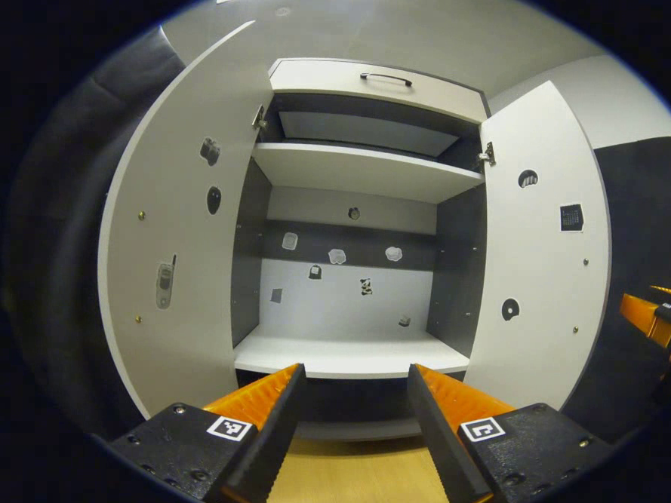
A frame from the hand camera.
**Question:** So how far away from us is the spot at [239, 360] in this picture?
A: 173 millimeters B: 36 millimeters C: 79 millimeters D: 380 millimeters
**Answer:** D: 380 millimeters

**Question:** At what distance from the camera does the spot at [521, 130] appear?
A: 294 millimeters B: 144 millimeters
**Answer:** A: 294 millimeters

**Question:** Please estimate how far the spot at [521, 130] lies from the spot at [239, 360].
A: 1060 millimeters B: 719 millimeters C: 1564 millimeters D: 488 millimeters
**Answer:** B: 719 millimeters

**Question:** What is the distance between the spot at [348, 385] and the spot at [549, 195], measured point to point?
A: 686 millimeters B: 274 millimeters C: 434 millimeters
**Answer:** A: 686 millimeters

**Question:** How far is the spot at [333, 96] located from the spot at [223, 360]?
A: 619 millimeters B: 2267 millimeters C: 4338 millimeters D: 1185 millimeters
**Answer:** A: 619 millimeters

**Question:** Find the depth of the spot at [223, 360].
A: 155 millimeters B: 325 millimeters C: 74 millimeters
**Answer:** B: 325 millimeters

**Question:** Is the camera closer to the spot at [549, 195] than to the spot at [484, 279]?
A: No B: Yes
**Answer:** B: Yes

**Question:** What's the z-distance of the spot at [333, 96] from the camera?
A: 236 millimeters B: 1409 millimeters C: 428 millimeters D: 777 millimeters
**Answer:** C: 428 millimeters

